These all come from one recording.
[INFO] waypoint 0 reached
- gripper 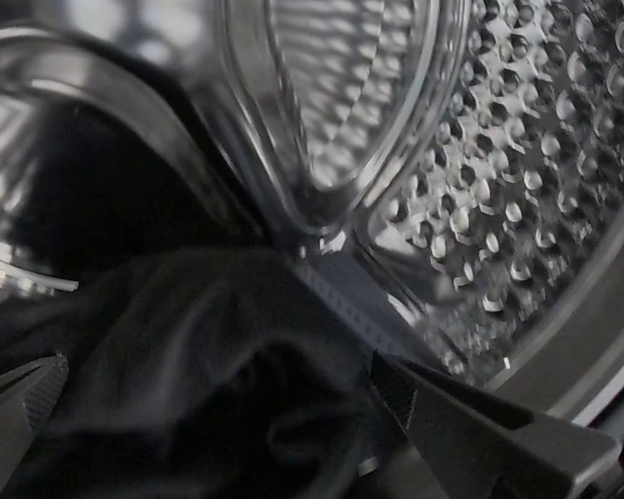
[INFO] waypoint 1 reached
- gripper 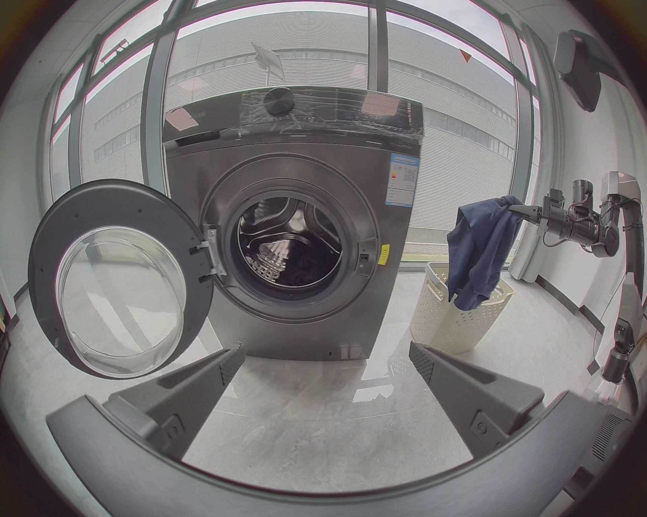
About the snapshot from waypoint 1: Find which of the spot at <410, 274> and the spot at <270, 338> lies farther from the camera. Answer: The spot at <410, 274>
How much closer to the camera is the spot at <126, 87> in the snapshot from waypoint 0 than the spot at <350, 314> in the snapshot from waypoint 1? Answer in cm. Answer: 36.3 cm
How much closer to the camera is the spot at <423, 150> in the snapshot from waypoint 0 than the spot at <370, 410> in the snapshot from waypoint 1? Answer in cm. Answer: 18.8 cm
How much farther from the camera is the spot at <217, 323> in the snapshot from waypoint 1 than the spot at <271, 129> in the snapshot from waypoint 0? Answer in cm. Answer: 32.2 cm
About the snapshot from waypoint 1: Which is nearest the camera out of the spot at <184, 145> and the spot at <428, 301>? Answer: The spot at <184, 145>
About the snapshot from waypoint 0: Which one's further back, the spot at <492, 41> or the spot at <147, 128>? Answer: The spot at <492, 41>
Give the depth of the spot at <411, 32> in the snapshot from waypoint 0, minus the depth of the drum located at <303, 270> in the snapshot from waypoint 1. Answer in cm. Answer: -36.4 cm
